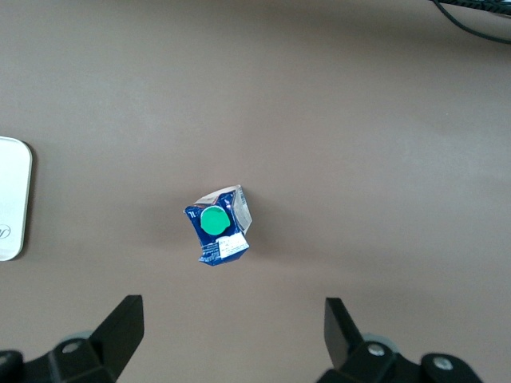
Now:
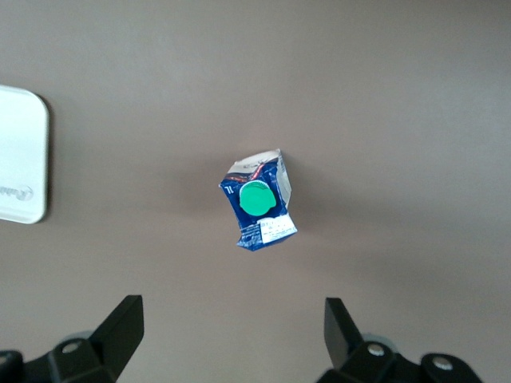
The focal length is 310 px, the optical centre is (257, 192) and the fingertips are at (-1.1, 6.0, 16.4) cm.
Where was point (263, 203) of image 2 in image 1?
[220, 224]
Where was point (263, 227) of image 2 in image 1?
[220, 244]
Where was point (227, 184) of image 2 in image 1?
[190, 210]
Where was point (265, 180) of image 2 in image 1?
[221, 205]
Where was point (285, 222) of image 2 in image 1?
[238, 239]
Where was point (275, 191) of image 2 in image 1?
[229, 214]
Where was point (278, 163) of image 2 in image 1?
[237, 194]
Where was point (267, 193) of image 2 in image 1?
[223, 215]
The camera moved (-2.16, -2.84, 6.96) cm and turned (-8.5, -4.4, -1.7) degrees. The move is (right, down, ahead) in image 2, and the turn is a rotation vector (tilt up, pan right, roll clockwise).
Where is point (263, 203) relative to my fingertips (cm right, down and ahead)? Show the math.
In image 1: (220, 224)
Lens distortion: small
With the camera's turn undone = (220, 224) rotated by (8.5, 4.4, 1.7) degrees = (244, 177)
Shift in y = 177 - 203 = -26 px
Pixels from centre = 177 - 192 = -15 px
Depth = (focal length * move down - pixels from centre * move ahead) / shift = (310 * (-2.84) - (-15) * 6.96) / (-26) = (-880.4 - (-104.4)) / (-26) = -776 / (-26) = 29.8 cm
Right of the camera = (x - centre x) * depth / focal length = (263 - 257) * 29.8 / 310 = 0.6 cm
Down from the camera = (y - centre y) * depth / focal length = (203 - 192) * 29.8 / 310 = 1.1 cm
Offset = (right, down, depth) - fingertips = (0.6, 1.1, 29.8) - (-1.1, 6.0, 16.4) = (1.7, -4.9, 13.4) cm
If I closed now, would that point be between the fingertips? no
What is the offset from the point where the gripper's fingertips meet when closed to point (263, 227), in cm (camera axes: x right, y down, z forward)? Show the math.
In image 1: (220, 244)
Lens distortion: small
With the camera's turn undone = (220, 244) rotated by (8.5, 4.4, 1.7) degrees = (244, 197)
Shift in y = 197 - 227 = -30 px
Pixels from centre = 197 - 192 = 5 px
Depth = (focal length * move down - pixels from centre * move ahead) / shift = (310 * (-2.84) - 5 * 6.96) / (-30) = (-880.4 - 34.8) / (-30) = -915.2 / (-30) = 30.5 cm
Right of the camera = (x - centre x) * depth / focal length = (263 - 257) * 30.5 / 310 = 0.6 cm
Down from the camera = (y - centre y) * depth / focal length = (227 - 192) * 30.5 / 310 = 3.4 cm
Offset = (right, down, depth) - fingertips = (0.6, 3.4, 30.5) - (-1.1, 6.0, 16.4) = (1.7, -2.6, 14.1) cm
If I closed now, would that point be between the fingertips? no
